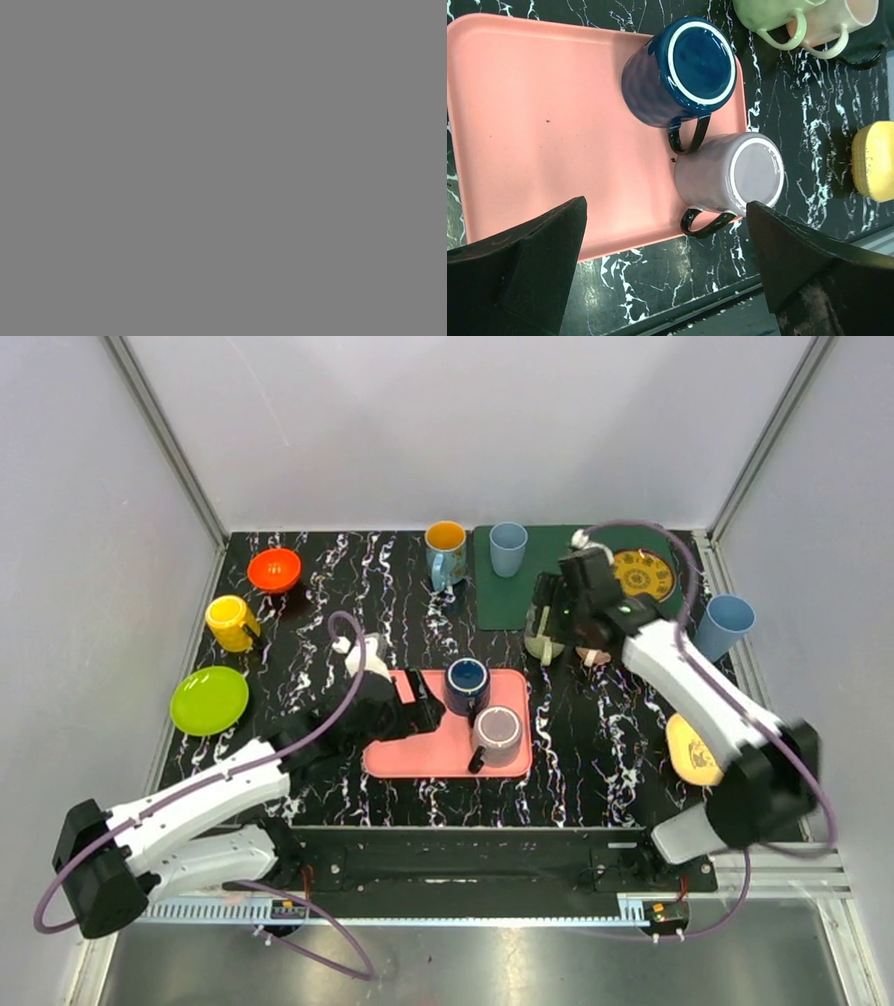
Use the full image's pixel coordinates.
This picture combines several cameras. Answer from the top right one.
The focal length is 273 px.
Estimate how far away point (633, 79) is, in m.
0.255
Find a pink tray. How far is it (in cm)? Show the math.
Location: (538, 125)
Endpoints: (454, 147), (638, 121)
Size in pixels = sqrt((638 - 454)^2 + (147 - 121)^2) = 186 px
Actual size ≈ 16.1 cm
Distance from the camera = focal length * actual size / size in pixels = 273 * 16.1 / 186 = 23.6 cm
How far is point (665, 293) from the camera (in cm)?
31.2
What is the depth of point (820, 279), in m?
0.078
